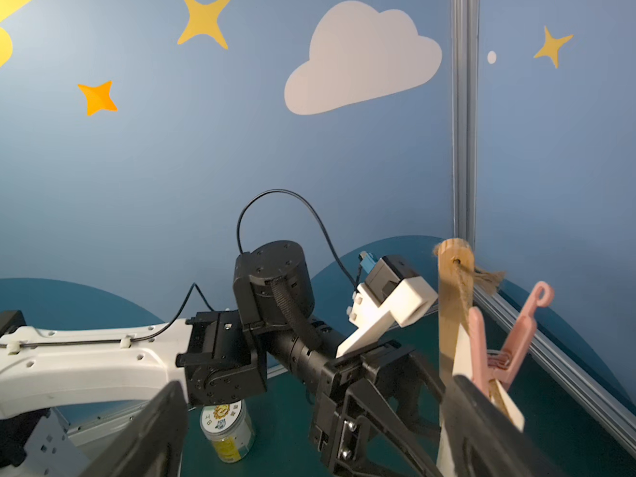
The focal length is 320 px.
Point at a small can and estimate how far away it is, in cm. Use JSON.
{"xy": [225, 419], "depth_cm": 58.3}
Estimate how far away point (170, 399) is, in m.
0.080
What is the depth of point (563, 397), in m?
0.556
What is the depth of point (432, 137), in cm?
65.6
